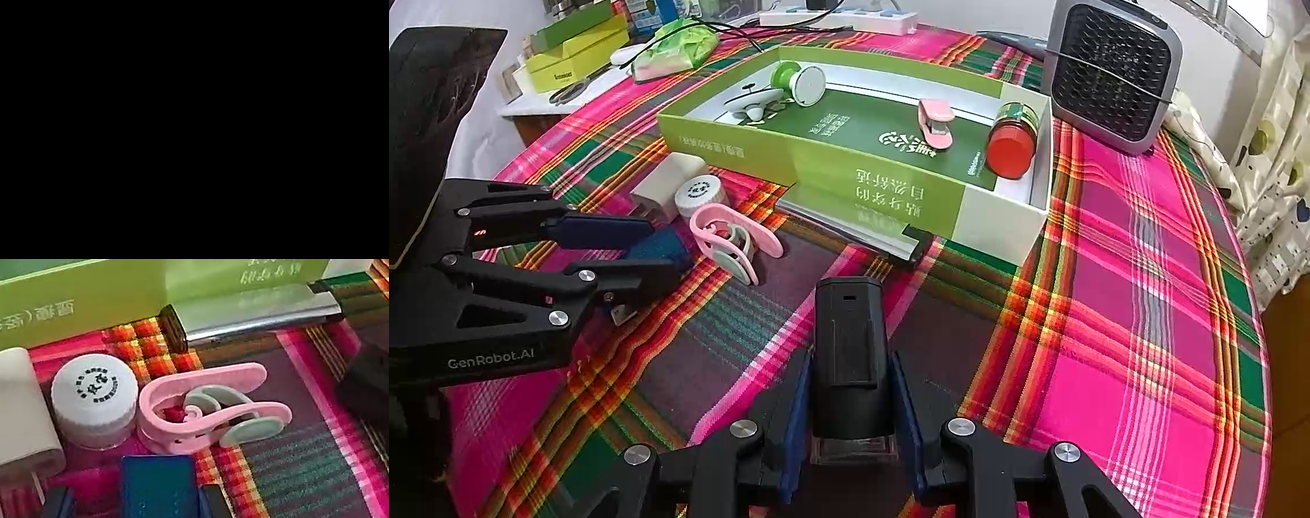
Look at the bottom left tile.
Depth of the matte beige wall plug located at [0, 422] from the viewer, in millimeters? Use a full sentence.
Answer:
The matte beige wall plug located at [0, 422] lies at roughly 121 millimeters from the camera.
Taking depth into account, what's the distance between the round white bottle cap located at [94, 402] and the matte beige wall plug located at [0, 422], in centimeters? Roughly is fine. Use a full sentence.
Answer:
Taking depth into account, the round white bottle cap located at [94, 402] and the matte beige wall plug located at [0, 422] are 3 centimeters apart.
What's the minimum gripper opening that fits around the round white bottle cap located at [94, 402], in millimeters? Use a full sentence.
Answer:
The real width of the round white bottle cap located at [94, 402] is roughly 25 millimeters.
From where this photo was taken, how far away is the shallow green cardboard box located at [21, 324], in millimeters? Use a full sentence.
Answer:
Seen from the camera, the shallow green cardboard box located at [21, 324] lies at a depth of 148 millimeters.
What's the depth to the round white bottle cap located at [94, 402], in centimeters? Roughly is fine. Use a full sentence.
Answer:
The camera sees the round white bottle cap located at [94, 402] at a depth of 13 centimeters.
